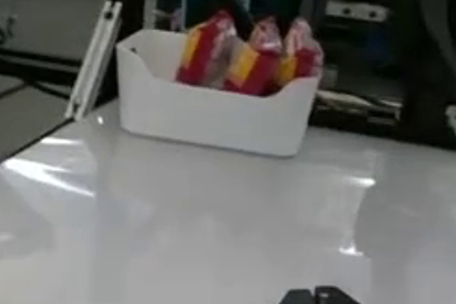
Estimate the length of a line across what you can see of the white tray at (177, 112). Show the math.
Real span ≈ 18.0 cm
Edge pixels: (120, 78), (310, 108)
Span in the image = √((310 - 120)² + (108 - 78)²) = 192 px
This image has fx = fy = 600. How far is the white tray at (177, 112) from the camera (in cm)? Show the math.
Distance from the camera = focal length · real span / span in the image = 600 · 18.0 / 192 = 56.2 cm
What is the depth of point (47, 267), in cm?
35.6
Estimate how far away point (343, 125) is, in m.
0.685
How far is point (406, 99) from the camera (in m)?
0.677
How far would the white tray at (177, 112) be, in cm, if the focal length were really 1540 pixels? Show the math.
Distance from the camera = focal length · real span / span in the image = 1540 · 18.0 / 192 = 144.4 cm
